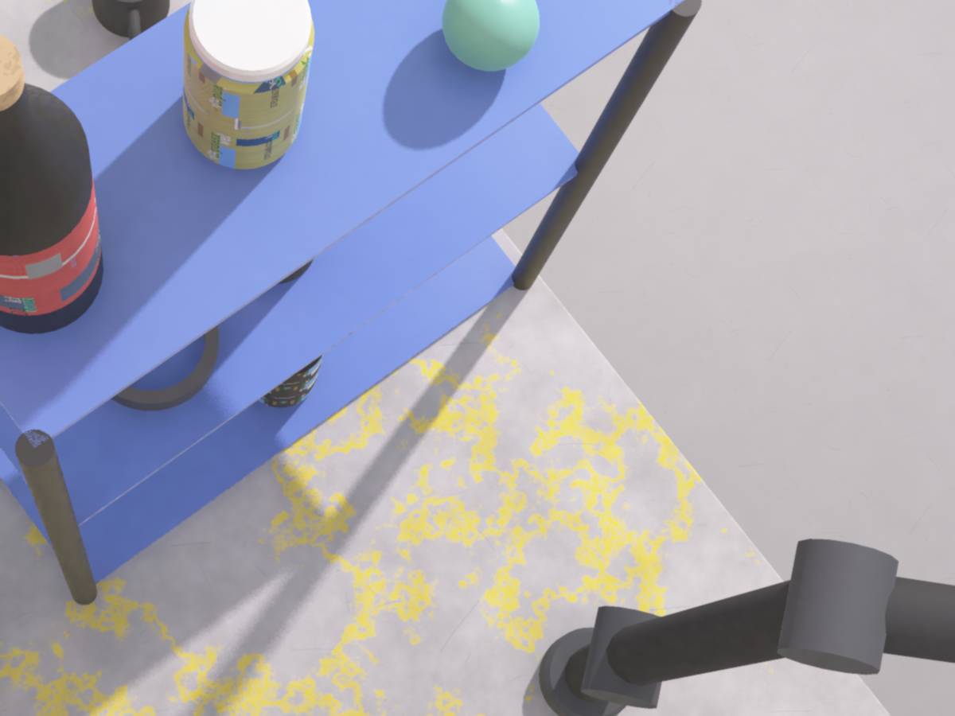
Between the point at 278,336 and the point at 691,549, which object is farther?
the point at 691,549

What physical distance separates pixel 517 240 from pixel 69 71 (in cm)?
79.4

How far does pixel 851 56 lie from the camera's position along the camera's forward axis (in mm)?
2602

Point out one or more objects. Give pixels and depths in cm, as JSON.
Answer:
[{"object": "ball", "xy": [490, 31], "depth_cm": 115.7}]

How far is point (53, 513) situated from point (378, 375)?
21.66 inches

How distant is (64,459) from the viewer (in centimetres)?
141.7

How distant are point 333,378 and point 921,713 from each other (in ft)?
3.268

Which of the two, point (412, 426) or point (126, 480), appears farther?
point (412, 426)

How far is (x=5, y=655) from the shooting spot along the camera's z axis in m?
1.680

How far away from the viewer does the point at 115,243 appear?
45.25 inches

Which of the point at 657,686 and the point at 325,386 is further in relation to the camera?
the point at 325,386

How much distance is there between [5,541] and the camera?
170.2cm

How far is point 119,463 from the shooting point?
1.422 metres

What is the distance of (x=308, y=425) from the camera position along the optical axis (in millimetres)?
1755

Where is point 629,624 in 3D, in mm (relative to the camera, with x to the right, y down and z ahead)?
(116, 203, 1550)

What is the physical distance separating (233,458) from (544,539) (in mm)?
277

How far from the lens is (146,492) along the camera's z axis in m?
1.722

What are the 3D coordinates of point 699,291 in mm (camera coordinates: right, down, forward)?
(271, -81, 2496)
